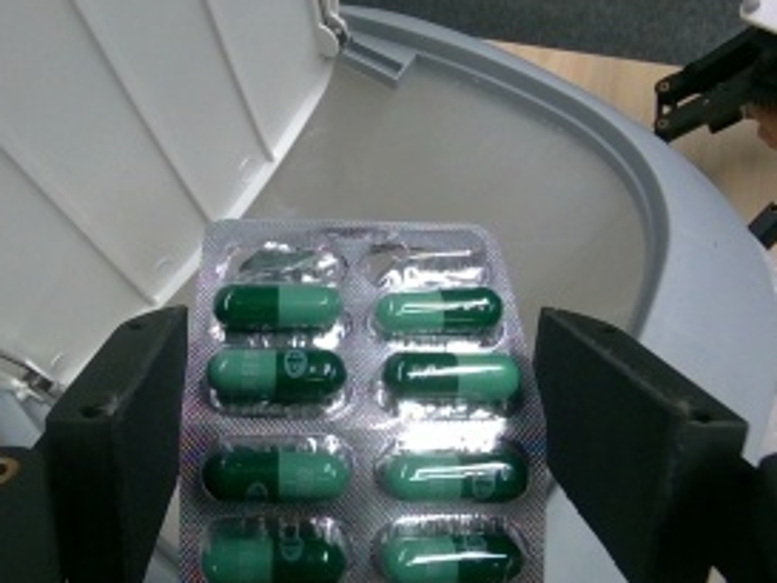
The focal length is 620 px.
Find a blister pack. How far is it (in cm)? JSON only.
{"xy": [368, 479], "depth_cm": 8.0}
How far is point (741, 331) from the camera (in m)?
0.155
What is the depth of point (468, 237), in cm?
9.9
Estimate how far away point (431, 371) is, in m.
0.080
